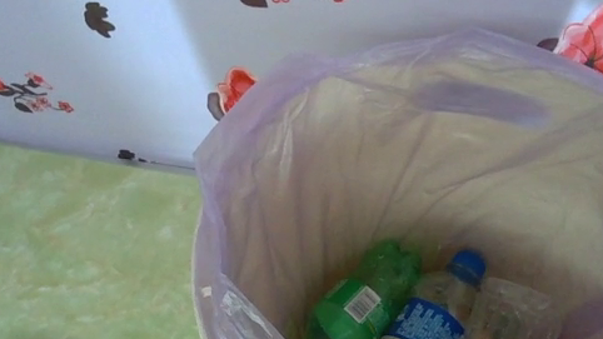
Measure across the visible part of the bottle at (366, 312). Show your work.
Actual size ≈ 5.4 cm
Edge pixels: (332, 289), (386, 326)
Apparent size = √((386 - 332)² + (326 - 289)²) = 65 px
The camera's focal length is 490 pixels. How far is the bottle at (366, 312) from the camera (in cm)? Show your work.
Depth = focal length × actual size / apparent size = 490 × 5.4 / 65 = 40.7 cm
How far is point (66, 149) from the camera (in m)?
0.702
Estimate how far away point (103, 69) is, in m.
0.547
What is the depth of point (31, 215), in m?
0.624
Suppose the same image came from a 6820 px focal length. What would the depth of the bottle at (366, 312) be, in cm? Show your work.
Depth = focal length × actual size / apparent size = 6820 × 5.4 / 65 = 566.6 cm
